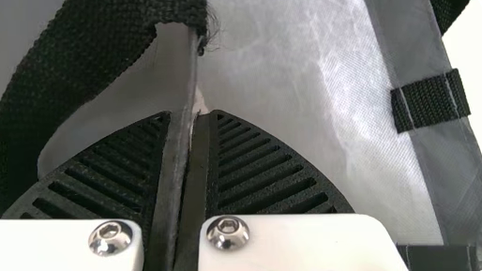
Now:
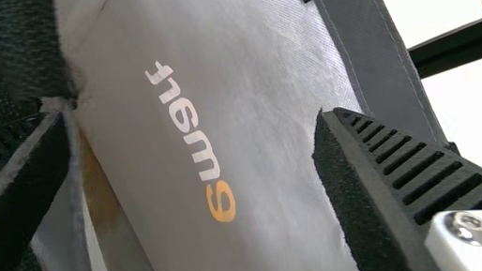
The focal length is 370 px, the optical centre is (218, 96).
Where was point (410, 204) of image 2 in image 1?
on the gripper
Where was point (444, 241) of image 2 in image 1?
on the gripper
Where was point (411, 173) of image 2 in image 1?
on the gripper
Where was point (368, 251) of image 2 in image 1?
on the gripper
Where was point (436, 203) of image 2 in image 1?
on the gripper
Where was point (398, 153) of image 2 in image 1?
on the gripper
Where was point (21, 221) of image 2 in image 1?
on the gripper
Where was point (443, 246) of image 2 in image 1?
on the gripper
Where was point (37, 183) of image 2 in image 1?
on the gripper
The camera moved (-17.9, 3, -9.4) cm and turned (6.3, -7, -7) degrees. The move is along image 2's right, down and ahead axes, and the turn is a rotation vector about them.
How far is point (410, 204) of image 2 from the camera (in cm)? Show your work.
In image 1: it moves with the camera, so can't triangulate
Depth ≈ 7.4 cm
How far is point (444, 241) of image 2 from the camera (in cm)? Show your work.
In image 1: it moves with the camera, so can't triangulate
Depth ≈ 6.0 cm
